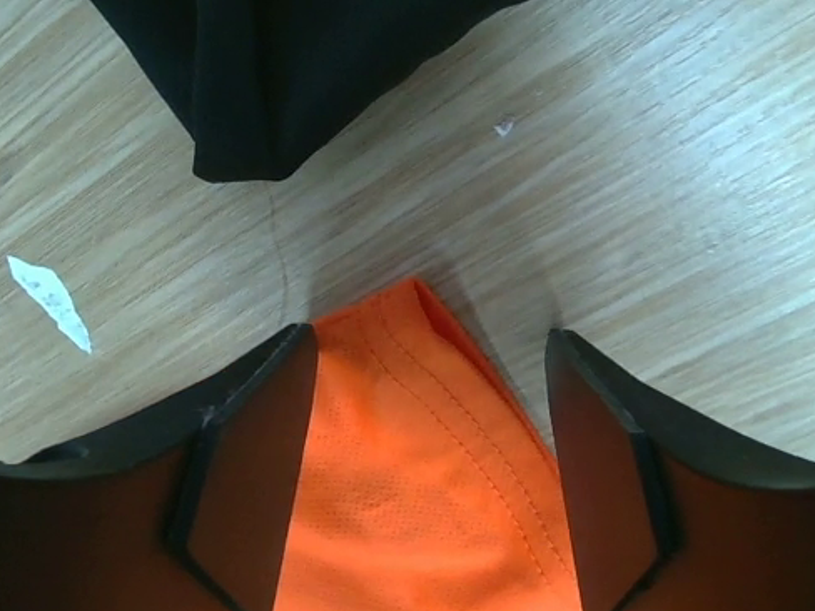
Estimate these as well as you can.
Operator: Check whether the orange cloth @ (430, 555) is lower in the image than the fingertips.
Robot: yes
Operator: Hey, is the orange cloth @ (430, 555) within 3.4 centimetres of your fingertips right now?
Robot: no
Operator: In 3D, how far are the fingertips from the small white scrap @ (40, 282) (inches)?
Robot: 3.7
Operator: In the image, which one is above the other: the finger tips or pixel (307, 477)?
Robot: the finger tips
